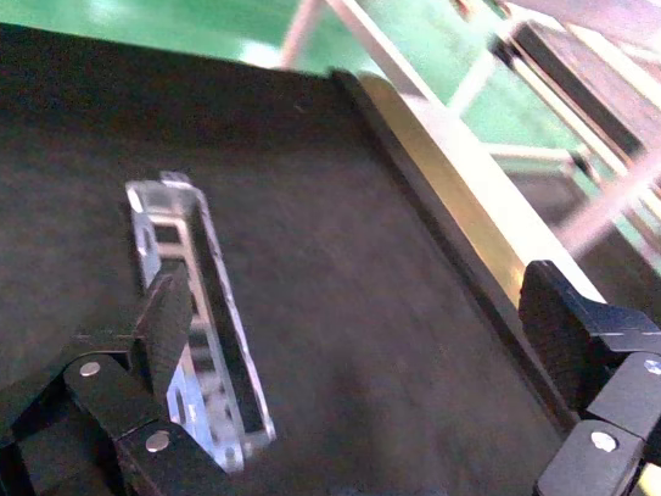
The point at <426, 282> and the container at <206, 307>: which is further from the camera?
point at <426, 282>
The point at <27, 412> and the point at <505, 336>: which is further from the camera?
point at <505, 336>
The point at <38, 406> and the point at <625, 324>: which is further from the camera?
point at <625, 324>
